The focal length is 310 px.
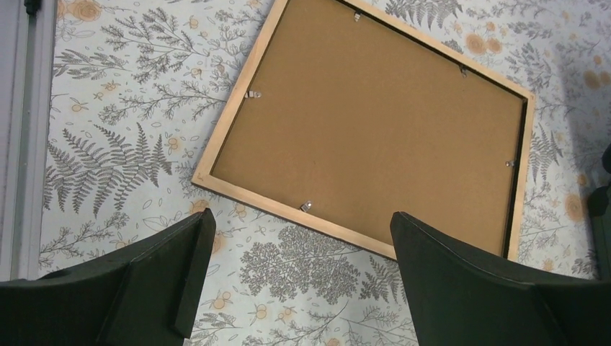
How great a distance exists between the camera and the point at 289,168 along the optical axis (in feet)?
1.247

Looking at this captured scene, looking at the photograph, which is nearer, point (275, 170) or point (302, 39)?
point (275, 170)

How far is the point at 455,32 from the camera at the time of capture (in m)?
0.513

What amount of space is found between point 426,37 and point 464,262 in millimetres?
484

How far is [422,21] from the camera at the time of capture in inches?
19.62

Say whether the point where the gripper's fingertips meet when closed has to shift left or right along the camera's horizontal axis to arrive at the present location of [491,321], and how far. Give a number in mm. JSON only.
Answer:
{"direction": "right", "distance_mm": 44}

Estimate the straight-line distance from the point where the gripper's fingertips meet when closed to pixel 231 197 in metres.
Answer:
0.218

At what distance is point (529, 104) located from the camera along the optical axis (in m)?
0.504

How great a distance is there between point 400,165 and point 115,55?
1.243 ft

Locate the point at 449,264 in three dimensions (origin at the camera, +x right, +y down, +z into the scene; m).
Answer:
(0.041, 0.025, 0.089)

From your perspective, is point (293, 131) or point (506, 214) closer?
point (293, 131)

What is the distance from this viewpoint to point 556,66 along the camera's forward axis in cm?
56.2

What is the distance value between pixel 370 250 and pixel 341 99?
20.4cm

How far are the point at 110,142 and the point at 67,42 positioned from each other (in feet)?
0.419

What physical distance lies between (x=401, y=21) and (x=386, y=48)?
0.218 feet

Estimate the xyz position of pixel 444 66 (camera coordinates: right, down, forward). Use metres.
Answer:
(0.216, -0.173, 0.484)

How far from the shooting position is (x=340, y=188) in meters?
0.392

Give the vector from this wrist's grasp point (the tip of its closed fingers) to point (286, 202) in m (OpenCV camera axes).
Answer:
(-0.022, 0.012, 0.220)

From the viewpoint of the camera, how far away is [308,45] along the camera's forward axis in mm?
427

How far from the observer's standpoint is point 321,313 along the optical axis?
14.20 inches

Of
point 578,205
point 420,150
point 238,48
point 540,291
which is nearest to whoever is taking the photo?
point 540,291

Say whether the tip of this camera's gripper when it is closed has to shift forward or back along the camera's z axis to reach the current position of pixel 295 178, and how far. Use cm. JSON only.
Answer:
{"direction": "forward", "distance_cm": 23.0}

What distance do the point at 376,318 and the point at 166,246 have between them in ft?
1.123

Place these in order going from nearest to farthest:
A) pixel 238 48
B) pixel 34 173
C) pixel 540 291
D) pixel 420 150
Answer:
pixel 540 291 < pixel 34 173 < pixel 238 48 < pixel 420 150

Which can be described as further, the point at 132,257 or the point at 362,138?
the point at 362,138

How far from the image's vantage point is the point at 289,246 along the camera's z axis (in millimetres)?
367

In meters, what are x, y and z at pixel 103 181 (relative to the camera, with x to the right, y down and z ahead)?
(-0.219, 0.005, 0.330)
